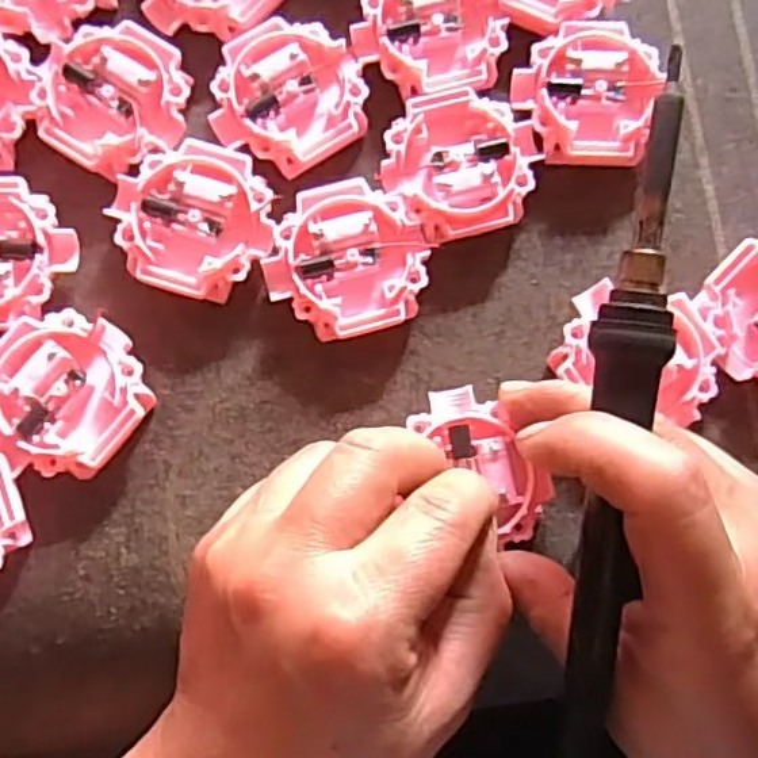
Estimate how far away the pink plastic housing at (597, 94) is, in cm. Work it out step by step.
Edge pixels: (510, 85), (664, 85)
Physical size: about 5.6 cm
Size in pixels = 664 - 510 = 154 px
Focal length: about 800 px
Depth = focal length * physical size / size in pixels = 800 * 5.6 / 154 = 29.1 cm
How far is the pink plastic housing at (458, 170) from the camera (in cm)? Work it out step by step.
Edge pixels: (378, 170), (533, 171)
Physical size: about 5.4 cm
Size in pixels = sqrt((533 - 378)^2 + (171 - 170)^2) = 155 px
Depth = focal length * physical size / size in pixels = 800 * 5.4 / 155 = 27.9 cm
